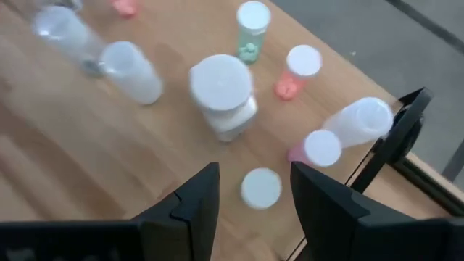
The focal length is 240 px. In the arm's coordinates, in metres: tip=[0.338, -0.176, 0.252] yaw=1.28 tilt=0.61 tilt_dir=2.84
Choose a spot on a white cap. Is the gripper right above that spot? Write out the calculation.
White cap: pixel (262, 184)
Going straight down, the gripper lands at: (252, 177)
Offset right in the picture: about 0.007 m
Offset up in the picture: about -0.005 m
Picture right, in the arm's axes = (cos(yaw), sin(yaw)) = (cos(1.28), sin(1.28)) = (0.287, 0.958)
Picture up, in the arm's axes = (-sin(yaw), cos(yaw)) = (-0.958, 0.287)
Move = offset right * picture right + offset up * picture up = 0.007 * (0.287, 0.958) + (-0.005) * (-0.958, 0.287) = (0.007, 0.005) m
New position = tip + move = (0.338, -0.176) + (0.007, 0.005) = (0.345, -0.171) m
Length of the move = sqrt(0.007^2 + 0.005^2) = 0.009 m
Lined up (within 0.02 m)? 0.009 < 0.02, so yes
